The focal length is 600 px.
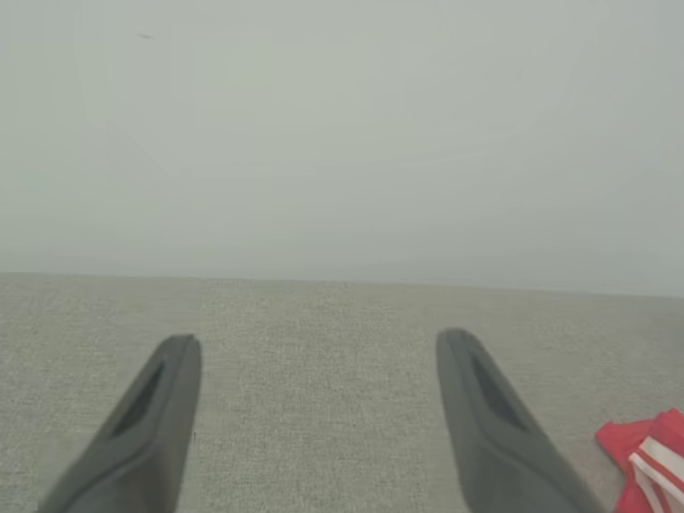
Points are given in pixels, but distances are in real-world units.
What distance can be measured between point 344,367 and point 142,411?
0.954ft

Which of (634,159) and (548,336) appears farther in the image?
(634,159)

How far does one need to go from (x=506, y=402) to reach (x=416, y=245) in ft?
1.951

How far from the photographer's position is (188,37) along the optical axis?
56.8 centimetres

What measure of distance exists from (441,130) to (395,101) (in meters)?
0.057

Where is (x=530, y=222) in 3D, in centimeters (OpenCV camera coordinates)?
(21.3, -3.8, 67.7)

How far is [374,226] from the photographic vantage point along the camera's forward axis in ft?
2.173

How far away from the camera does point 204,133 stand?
0.604 m

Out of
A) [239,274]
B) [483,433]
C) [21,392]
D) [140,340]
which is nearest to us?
[483,433]

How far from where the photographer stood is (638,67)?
61.6 cm

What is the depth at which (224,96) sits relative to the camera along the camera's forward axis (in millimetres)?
592

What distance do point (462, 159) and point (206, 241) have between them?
0.945ft

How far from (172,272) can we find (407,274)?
265 mm

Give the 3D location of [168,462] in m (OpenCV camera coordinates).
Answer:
(-0.024, 0.028, 0.079)

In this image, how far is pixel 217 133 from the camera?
23.83 inches

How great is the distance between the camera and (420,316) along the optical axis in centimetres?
44.6

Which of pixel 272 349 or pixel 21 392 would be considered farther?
pixel 272 349

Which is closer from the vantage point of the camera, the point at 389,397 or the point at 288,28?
the point at 389,397

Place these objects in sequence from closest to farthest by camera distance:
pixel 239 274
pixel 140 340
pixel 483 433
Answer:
pixel 483 433
pixel 140 340
pixel 239 274

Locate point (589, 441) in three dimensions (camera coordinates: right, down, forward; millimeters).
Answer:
(138, 103, 323)

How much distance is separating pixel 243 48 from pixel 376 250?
0.818ft

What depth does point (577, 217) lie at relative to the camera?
680 mm

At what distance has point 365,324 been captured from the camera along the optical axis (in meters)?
0.424
